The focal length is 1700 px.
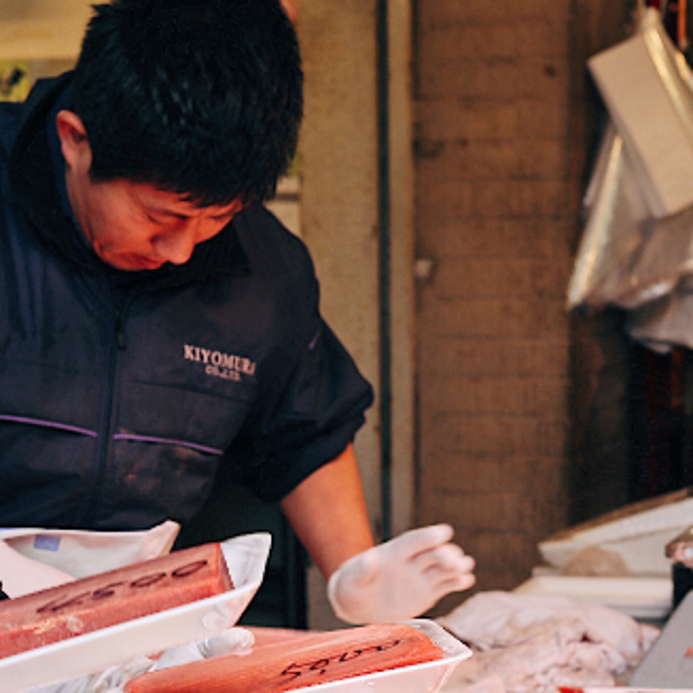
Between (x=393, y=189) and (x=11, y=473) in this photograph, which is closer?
(x=11, y=473)

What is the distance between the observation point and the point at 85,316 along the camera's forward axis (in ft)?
8.96

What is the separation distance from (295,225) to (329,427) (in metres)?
2.38

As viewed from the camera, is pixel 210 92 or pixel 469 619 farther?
pixel 469 619

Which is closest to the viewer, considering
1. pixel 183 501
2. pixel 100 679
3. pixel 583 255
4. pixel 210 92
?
pixel 100 679

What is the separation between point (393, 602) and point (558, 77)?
3285 mm

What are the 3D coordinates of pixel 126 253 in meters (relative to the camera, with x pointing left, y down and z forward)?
(0.34, -0.14, 2.63)

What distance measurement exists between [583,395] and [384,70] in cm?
117

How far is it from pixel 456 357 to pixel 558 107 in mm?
807

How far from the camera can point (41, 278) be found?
8.94ft

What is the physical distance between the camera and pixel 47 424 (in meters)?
2.70

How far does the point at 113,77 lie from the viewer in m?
2.46

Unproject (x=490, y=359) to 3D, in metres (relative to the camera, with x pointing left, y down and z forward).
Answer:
(-0.44, 0.04, 5.32)

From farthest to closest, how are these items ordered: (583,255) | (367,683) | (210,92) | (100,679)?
(583,255), (210,92), (100,679), (367,683)

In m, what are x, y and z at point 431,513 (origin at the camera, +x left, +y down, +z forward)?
(-0.27, 0.53, 5.38)

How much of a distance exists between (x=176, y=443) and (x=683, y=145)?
2743 millimetres

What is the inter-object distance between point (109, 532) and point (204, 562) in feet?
4.24

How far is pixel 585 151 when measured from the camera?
17.5ft

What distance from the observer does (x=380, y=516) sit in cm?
540

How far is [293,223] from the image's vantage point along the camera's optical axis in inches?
213

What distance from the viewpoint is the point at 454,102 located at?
5.31 m

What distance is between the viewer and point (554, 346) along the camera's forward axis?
5270 mm

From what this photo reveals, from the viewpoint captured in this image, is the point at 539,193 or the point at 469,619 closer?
the point at 469,619
